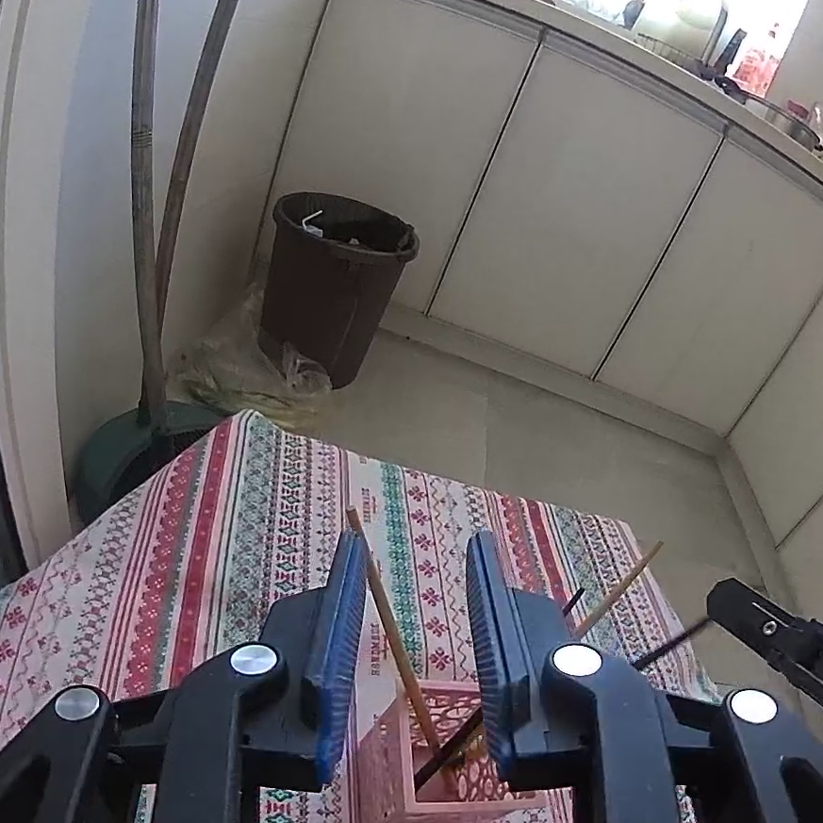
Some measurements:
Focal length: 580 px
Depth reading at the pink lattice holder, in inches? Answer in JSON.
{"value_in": 8.8}

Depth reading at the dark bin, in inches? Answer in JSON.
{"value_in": 35.4}

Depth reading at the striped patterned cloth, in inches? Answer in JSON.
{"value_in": 17.9}

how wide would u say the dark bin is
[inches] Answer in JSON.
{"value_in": 8.2}

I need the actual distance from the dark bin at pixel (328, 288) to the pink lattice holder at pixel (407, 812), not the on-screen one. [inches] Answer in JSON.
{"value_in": 30.9}

